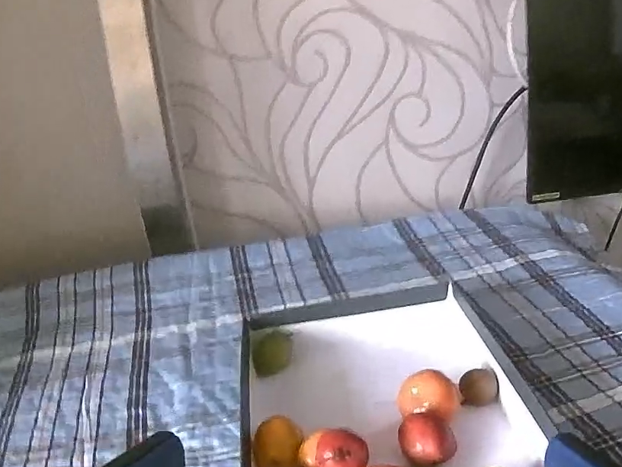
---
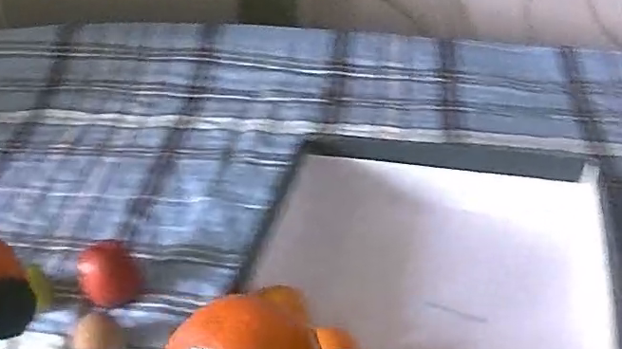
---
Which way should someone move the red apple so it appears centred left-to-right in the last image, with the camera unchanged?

Right

